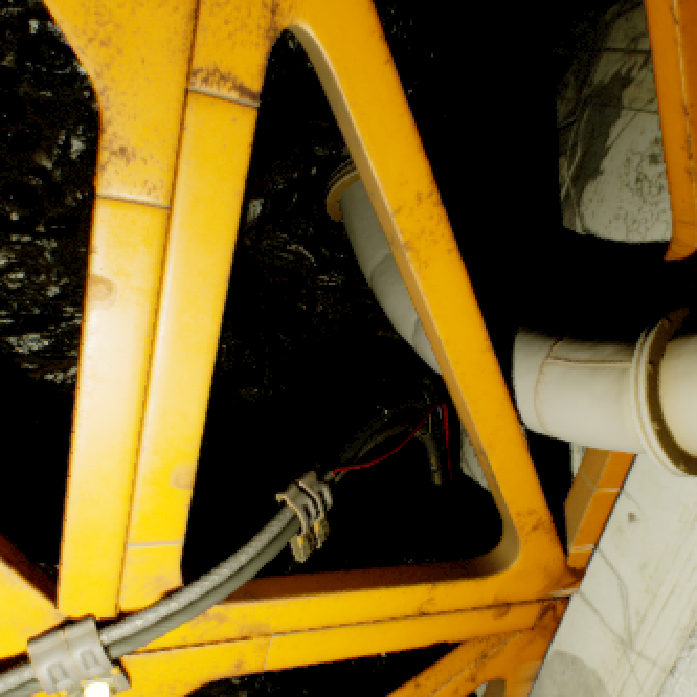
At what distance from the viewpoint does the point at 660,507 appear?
3.09 m

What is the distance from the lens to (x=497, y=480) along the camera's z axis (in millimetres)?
2934

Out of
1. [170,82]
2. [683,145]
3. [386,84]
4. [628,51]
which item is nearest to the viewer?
[170,82]

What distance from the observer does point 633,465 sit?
3253 mm

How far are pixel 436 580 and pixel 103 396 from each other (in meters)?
1.78

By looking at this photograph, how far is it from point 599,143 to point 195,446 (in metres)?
2.76

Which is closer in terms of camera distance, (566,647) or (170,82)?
(170,82)

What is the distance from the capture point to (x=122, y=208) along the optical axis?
6.39ft

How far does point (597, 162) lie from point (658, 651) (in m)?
2.55

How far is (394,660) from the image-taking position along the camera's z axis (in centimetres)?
447

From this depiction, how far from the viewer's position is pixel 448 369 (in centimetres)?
264

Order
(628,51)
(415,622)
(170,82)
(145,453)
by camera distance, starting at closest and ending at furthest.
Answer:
1. (170,82)
2. (145,453)
3. (415,622)
4. (628,51)

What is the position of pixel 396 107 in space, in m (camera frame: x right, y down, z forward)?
(0.16, -0.74, 2.12)

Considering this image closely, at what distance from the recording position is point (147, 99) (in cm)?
187

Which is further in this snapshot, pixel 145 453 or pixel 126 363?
pixel 145 453

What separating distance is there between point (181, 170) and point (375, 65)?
66 centimetres

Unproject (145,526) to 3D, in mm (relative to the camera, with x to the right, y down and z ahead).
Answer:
(-706, 631, 2371)

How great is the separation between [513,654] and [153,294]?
2772 mm

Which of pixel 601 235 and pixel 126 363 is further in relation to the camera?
pixel 601 235

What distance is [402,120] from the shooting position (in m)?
2.14

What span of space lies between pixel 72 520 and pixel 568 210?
3.03 m

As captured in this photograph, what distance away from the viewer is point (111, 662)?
2.40m

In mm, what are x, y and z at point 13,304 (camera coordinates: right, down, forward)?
(-1691, -212, 3539)
